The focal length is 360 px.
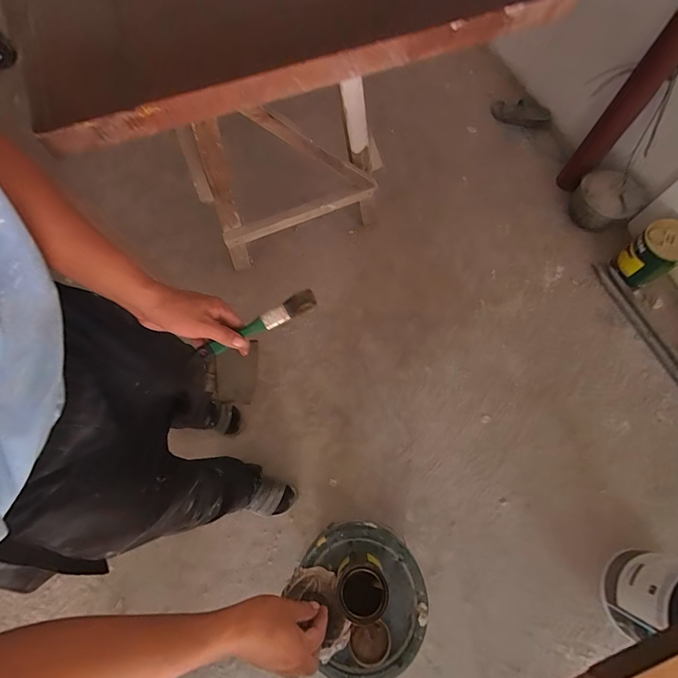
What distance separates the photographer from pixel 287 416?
1301 mm

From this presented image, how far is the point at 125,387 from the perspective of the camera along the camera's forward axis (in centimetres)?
54.5

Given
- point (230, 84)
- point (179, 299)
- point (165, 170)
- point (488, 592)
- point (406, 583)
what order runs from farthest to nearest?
point (165, 170) → point (488, 592) → point (406, 583) → point (230, 84) → point (179, 299)

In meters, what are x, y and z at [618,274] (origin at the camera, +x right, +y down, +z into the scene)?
(1.120, -0.258, 1.445)

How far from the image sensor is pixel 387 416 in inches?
51.47

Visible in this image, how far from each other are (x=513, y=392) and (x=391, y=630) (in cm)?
84.5

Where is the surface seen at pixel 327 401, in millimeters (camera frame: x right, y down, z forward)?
(-43, 228, 1325)

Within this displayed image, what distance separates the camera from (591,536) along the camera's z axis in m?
1.159

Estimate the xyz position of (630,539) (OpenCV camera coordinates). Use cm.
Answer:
(92.8, 63.6, 114.8)

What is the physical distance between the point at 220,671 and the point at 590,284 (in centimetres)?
185.4

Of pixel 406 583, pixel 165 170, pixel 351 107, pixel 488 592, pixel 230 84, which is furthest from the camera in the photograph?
pixel 165 170

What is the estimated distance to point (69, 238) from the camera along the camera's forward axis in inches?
15.13

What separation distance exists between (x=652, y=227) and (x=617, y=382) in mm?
571

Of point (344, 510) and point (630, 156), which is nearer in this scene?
point (344, 510)

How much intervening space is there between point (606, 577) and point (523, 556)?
0.246m

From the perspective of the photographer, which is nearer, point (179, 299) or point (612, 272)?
point (179, 299)

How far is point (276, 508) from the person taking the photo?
1165mm

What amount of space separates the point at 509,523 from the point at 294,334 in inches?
38.48

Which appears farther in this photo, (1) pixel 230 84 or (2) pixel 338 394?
(2) pixel 338 394

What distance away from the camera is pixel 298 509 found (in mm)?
1189

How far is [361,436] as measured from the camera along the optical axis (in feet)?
4.205

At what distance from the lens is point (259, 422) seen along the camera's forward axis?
128.9cm

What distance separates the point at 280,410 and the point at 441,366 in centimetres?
61.3
